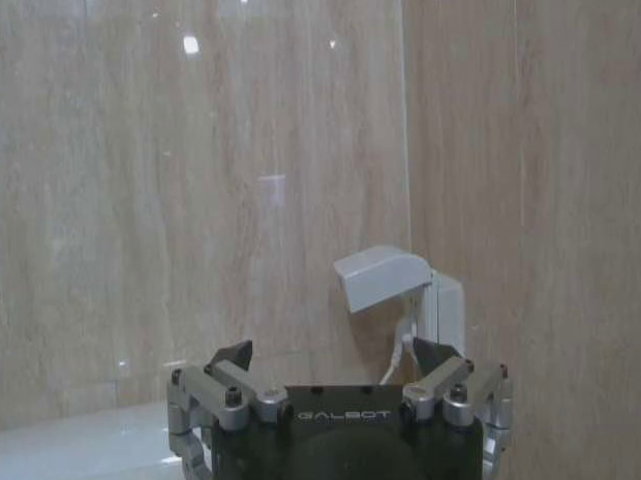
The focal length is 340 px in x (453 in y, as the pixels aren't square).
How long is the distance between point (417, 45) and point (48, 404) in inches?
26.38

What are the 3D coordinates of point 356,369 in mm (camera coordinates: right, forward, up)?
(58, 532, -156)

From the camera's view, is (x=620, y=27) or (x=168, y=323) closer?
(x=620, y=27)

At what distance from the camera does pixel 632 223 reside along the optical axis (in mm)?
220

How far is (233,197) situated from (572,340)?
433 millimetres

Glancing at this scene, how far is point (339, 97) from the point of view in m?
0.542

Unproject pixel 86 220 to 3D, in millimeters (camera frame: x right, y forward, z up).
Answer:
(-340, 481, 21)

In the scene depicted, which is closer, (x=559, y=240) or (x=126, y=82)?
(x=559, y=240)

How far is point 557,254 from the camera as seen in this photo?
0.912 feet

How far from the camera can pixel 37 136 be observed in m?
0.477

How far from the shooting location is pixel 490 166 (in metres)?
0.357

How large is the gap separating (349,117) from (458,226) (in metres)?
0.223

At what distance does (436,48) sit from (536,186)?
0.229m

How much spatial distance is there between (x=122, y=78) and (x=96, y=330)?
282 millimetres

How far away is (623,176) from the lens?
0.734 ft

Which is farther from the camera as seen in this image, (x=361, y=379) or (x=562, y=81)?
(x=361, y=379)

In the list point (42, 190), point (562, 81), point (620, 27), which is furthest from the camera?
point (42, 190)

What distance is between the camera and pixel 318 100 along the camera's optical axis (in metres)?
0.537

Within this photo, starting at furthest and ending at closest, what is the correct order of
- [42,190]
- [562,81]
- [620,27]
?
[42,190] → [562,81] → [620,27]

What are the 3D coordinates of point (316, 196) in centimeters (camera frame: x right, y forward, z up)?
(-0.5, 53.0, 5.2)

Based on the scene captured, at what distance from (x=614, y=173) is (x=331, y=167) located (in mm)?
363

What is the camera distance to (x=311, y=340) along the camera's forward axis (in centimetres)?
52.2

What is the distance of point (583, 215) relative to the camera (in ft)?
0.830
